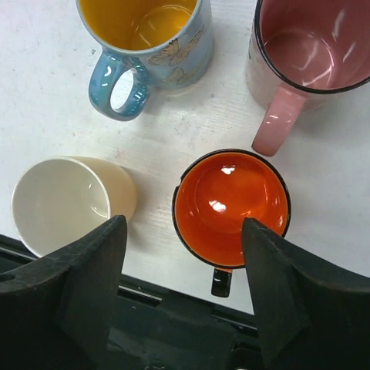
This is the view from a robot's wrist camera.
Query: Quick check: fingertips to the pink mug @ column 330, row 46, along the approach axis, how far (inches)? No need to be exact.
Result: 7 inches.
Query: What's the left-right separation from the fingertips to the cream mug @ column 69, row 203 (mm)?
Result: Left 113 millimeters.
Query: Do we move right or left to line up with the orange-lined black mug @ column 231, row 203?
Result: Right.
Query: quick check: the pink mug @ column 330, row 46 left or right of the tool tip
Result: Right.
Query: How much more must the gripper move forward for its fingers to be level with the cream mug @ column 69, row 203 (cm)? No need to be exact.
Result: 9 centimeters.
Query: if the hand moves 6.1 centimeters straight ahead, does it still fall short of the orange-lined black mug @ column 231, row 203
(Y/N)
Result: Y.
